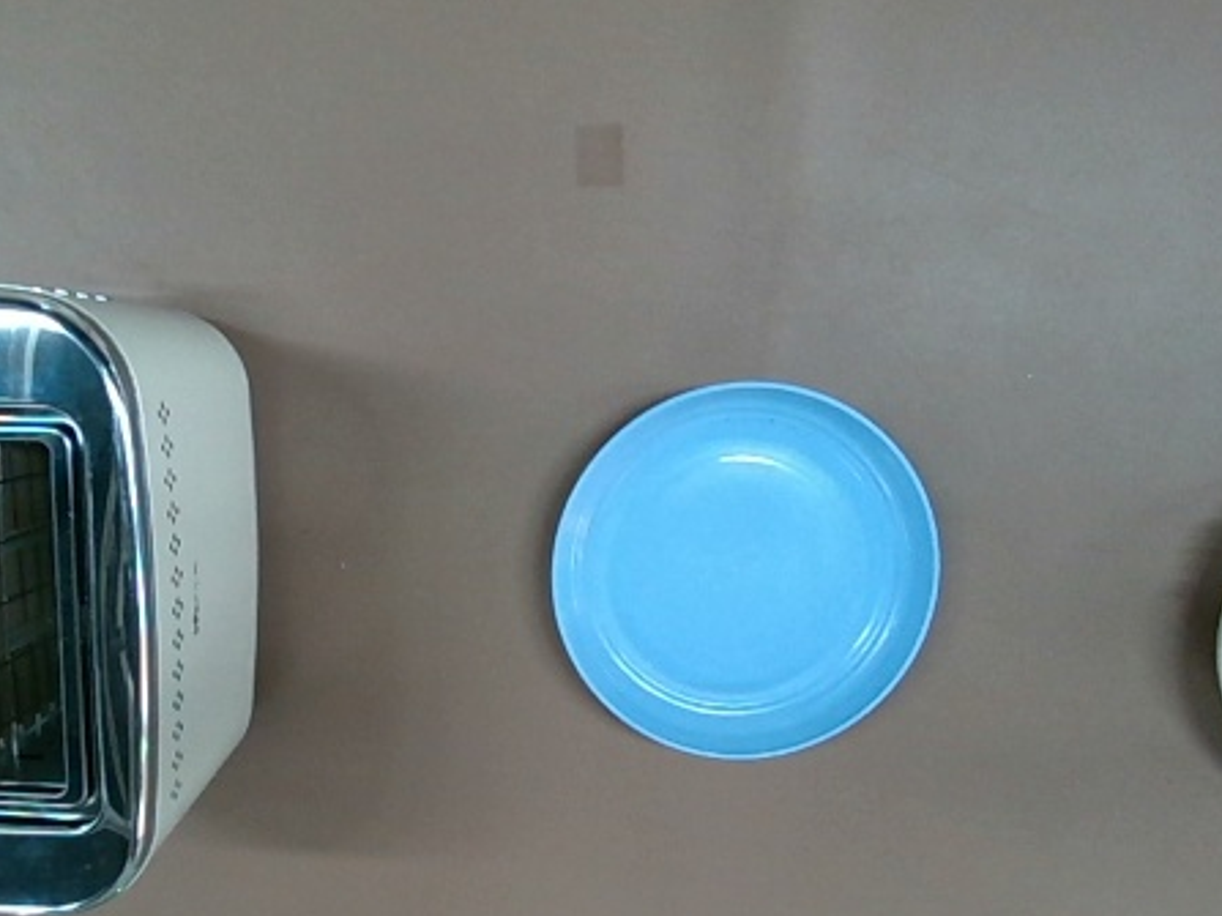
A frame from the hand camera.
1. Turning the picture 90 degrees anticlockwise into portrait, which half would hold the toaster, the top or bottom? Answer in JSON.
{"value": "bottom"}
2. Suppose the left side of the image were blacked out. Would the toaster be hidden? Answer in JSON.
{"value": "yes"}
